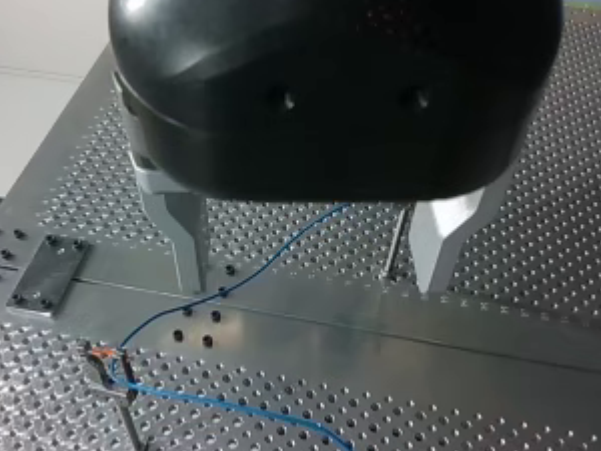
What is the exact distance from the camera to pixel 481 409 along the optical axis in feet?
1.830

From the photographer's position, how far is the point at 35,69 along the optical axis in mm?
1975

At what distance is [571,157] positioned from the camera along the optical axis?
0.799 meters

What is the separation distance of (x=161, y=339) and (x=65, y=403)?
0.342 ft

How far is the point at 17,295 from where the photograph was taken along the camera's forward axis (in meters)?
0.607

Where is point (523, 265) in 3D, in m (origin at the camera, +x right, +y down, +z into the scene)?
(0.242, 0.044, 0.676)

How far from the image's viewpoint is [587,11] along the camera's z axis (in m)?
1.046

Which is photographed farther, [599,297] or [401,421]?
[599,297]

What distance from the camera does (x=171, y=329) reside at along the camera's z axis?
1.954 feet

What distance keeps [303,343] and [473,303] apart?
7.25 inches

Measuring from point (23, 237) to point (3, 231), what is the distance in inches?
1.02

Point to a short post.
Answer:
(109, 361)

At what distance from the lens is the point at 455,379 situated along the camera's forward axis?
57.8 cm

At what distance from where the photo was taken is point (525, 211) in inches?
28.77

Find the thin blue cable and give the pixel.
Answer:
(277,255)

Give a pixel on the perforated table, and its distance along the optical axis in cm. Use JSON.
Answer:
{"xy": [537, 239], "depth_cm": 70.2}

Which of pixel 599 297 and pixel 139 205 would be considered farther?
pixel 139 205

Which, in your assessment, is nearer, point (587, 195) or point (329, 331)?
point (329, 331)

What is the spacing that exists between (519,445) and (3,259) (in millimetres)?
546

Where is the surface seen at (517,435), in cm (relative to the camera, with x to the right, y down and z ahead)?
(19.1, 18.6, 54.3)
